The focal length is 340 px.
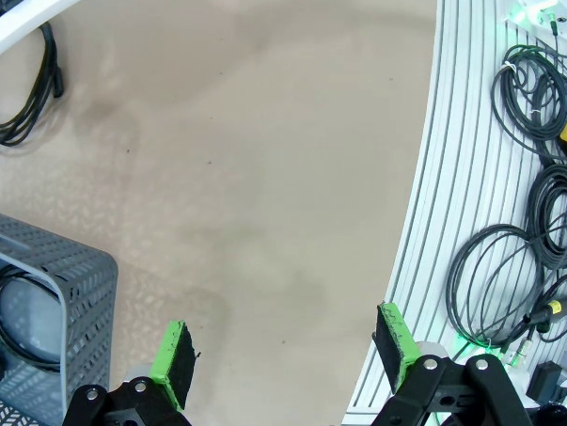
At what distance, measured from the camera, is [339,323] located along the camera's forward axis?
34.3cm

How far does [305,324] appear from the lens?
34.0 cm

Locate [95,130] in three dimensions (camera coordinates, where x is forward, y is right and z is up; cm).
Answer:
(30.3, -19.2, 8.5)

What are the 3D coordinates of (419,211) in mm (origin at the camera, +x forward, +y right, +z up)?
(494, 210, 3)

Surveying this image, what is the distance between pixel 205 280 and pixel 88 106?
8.60 inches

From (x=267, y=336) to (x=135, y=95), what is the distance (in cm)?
28.1

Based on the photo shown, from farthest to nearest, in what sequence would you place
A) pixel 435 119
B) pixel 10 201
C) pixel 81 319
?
pixel 435 119
pixel 10 201
pixel 81 319

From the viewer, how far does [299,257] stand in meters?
0.33

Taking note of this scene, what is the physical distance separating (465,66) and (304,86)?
35.0 centimetres

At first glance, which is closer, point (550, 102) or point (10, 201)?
point (10, 201)

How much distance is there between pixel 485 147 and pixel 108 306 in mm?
587

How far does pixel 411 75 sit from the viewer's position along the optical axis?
0.33 meters

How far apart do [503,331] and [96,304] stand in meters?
0.65

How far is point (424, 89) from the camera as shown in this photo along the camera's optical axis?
330mm

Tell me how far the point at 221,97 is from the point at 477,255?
1.546 feet

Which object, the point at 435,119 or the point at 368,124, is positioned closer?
the point at 368,124

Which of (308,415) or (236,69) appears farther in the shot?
(308,415)

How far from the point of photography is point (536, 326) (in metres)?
0.48

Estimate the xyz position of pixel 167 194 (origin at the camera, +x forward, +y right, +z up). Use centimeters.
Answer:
(31.6, -11.2, 1.8)

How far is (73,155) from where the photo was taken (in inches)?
11.94

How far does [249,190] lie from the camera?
12.72 inches

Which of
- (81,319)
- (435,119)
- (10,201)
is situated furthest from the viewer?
(435,119)

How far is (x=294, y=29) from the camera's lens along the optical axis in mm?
313
